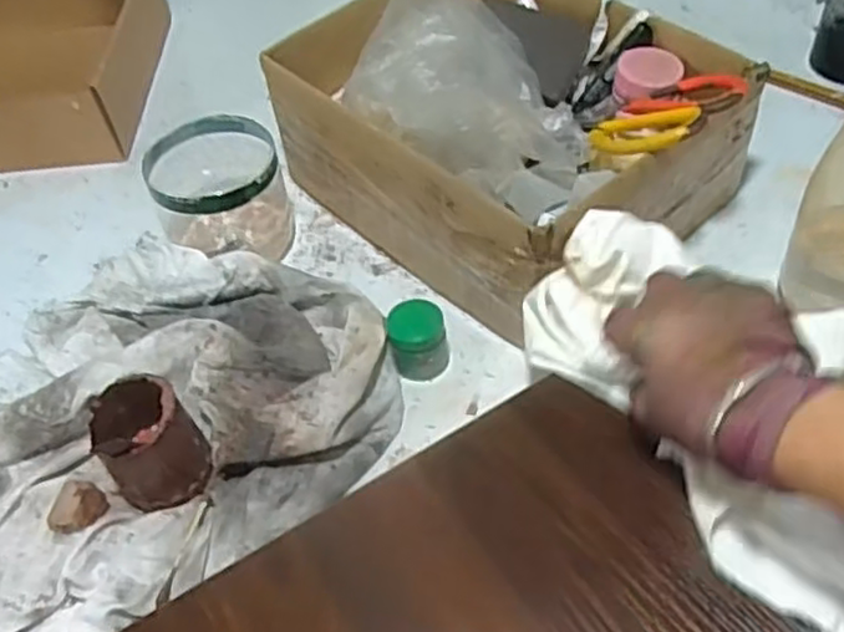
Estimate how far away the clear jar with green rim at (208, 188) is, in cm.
67.4
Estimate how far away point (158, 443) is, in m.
0.494
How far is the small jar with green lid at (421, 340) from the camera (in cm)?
58.9
